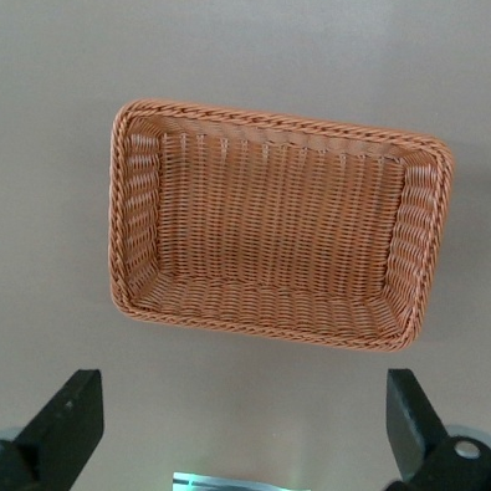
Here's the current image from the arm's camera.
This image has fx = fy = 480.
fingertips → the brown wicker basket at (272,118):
0.337 meters
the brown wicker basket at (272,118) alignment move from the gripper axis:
right: 0.007 meters, then up: 0.112 meters
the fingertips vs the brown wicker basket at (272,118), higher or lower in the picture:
lower
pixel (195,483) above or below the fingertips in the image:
below
